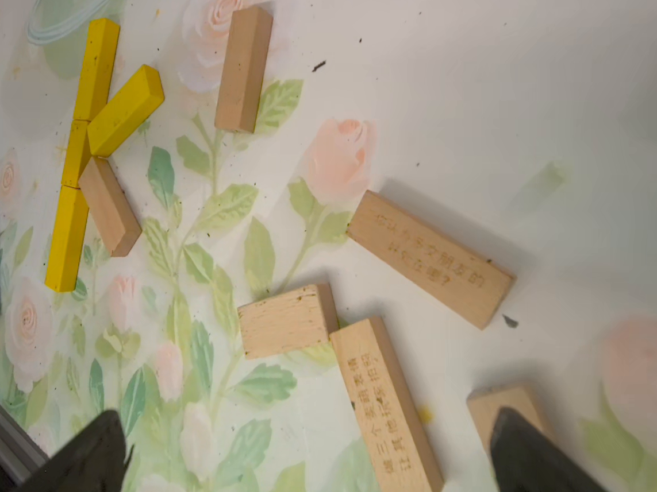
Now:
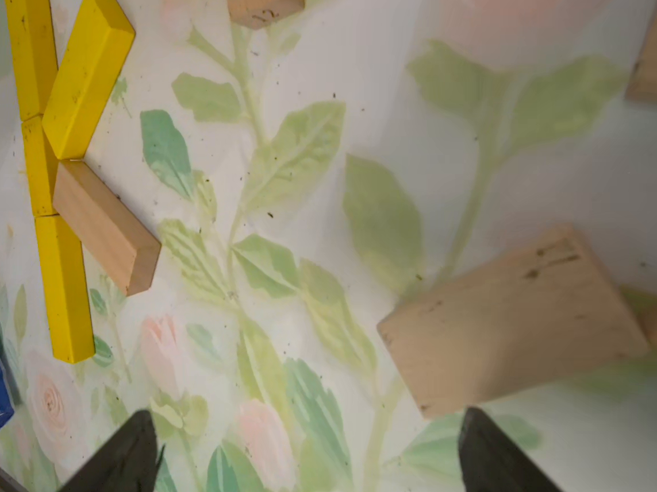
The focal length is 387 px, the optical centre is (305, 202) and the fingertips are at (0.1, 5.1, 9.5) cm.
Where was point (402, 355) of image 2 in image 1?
[244, 324]
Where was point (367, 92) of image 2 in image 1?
[269, 189]
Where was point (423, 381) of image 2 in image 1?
[248, 339]
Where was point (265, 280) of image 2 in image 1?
[195, 271]
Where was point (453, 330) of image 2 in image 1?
[266, 317]
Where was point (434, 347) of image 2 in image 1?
[257, 323]
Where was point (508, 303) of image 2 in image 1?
[288, 309]
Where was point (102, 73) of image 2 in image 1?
[136, 115]
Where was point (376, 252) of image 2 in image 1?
[252, 271]
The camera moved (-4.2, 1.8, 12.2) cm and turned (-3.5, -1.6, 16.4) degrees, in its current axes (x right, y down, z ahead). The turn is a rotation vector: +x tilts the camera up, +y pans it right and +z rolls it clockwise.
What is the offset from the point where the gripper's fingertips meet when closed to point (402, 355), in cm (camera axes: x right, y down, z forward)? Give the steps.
Same point in image 1: (244, 324)
Lens distortion: small
With the camera's turn undone = (244, 324) rotated by (3.5, 1.6, -16.4) degrees = (289, 309)
Disparity in x = 289 - 402 = -113 px
Pixels from centre = 289 - 305 = -16 px
Depth = (focal length * move right - pixels from centre * move ahead) / disparity = (387 * (-4.2) - (-16) * 12.2) / (-113) = (-1625.4 - (-195.2)) / (-113) = -1430.2 / (-113) = 12.7 cm
Right of the camera: about 3.2 cm
Down from the camera: about 4.7 cm
Offset = (right, down, depth) - fingertips = (3.2, 4.7, 12.7) - (0.1, 5.1, 9.5) = (3.1, -0.4, 3.2) cm
Is that point where the fingertips would close? no
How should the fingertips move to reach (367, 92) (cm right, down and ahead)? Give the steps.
Same point in image 1: (269, 189)
Lens distortion: small
With the camera's turn undone = (269, 189) rotated by (3.5, 1.6, -16.4) degrees = (274, 175)
Disparity in x = 274 - 367 = -93 px
Pixels from centre = 274 - 305 = -31 px
Depth = (focal length * move right - pixels from centre * move ahead) / disparity = (387 * (-4.2) - (-31) * 12.2) / (-93) = (-1625.4 - (-378.2)) / (-93) = -1247.2 / (-93) = 13.4 cm
Right of the camera: about 2.1 cm
Down from the camera: about -3.6 cm
Offset = (right, down, depth) - fingertips = (2.1, -3.6, 13.4) - (0.1, 5.1, 9.5) = (2.0, -8.7, 3.9) cm
Is that point where the fingertips would close? no
